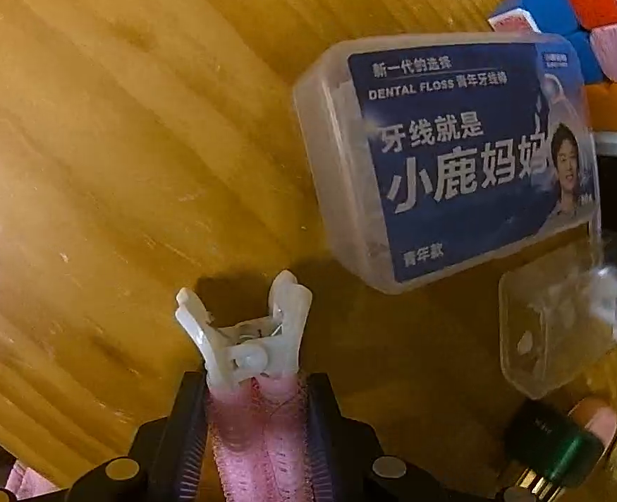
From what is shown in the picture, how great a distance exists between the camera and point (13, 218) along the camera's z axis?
0.317ft

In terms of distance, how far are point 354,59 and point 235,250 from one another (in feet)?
0.197

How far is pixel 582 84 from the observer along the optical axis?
0.353 ft

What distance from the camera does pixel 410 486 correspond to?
0.230 feet

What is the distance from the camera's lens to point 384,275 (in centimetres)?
9.8

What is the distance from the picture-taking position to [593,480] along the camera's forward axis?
8.85 inches

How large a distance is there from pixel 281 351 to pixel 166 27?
0.090 m

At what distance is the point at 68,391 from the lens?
0.110 metres

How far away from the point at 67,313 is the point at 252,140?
0.071 metres

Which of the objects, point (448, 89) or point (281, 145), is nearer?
point (448, 89)

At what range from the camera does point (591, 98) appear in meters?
0.116

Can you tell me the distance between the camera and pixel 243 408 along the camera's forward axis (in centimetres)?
10.3

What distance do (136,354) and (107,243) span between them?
33mm

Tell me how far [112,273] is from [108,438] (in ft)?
0.180

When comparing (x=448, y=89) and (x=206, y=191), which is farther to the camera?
(x=206, y=191)

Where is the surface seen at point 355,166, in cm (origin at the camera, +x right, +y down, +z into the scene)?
(1.0, -1.8, 9.0)

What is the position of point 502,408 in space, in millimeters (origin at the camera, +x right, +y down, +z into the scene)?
(87, 66, 167)

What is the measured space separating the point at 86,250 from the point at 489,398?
159 millimetres

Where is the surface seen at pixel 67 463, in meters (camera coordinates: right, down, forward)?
(-0.078, 0.070, 0.114)

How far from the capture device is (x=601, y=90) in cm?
11.0
